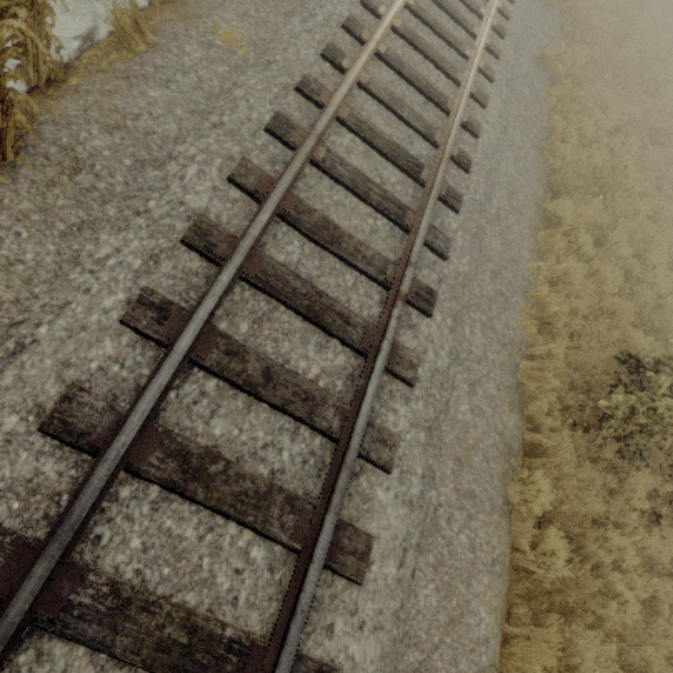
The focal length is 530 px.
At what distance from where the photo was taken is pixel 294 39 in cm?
731

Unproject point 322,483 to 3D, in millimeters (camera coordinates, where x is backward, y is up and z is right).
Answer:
(-4183, -1202, -111)

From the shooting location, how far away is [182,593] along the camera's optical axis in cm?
329

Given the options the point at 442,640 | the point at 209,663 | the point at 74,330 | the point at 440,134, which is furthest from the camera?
the point at 440,134

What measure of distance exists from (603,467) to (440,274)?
3318mm

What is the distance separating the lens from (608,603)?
5.68 metres

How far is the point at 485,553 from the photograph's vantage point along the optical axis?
15.9ft

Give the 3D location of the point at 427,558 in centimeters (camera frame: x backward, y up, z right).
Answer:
(-447, -197, 80)

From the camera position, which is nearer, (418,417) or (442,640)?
(442,640)

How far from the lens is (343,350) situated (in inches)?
197

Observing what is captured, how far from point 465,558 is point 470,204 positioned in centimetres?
476

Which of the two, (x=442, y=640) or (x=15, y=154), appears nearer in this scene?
(x=442, y=640)

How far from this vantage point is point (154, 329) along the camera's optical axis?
4.10 m

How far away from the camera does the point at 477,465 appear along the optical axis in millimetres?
5314

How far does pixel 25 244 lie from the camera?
4.19 meters

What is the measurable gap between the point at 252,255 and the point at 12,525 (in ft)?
9.37

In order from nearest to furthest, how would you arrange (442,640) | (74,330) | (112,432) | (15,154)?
(112,432) → (74,330) → (442,640) → (15,154)

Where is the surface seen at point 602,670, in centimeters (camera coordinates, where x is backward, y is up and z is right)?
(-502, -342, 271)

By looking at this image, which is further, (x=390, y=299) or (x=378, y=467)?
(x=390, y=299)

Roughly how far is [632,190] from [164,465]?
12.0 metres

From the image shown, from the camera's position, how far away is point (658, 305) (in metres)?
10.0

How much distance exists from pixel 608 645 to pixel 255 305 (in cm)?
526

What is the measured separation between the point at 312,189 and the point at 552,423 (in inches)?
159
